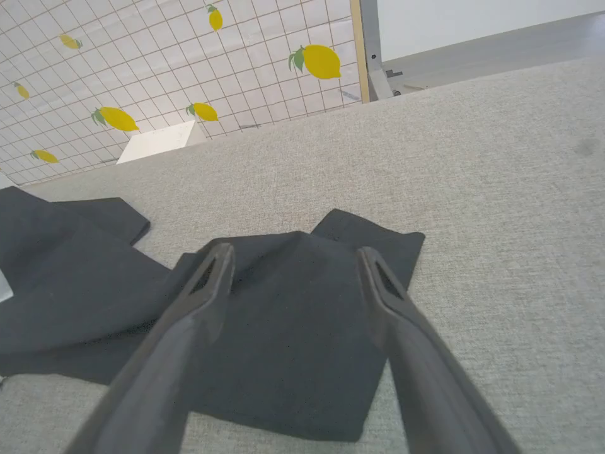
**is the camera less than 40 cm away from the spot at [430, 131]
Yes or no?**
Yes.

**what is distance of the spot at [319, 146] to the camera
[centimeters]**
Approx. 28.8 cm.

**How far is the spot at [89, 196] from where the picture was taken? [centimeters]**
Approx. 33.5 cm.

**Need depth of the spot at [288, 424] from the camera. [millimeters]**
Approx. 146 mm.

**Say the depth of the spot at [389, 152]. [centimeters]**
Approx. 25.6 cm.

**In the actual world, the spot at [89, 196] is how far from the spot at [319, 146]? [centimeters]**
Approx. 26.4 cm.

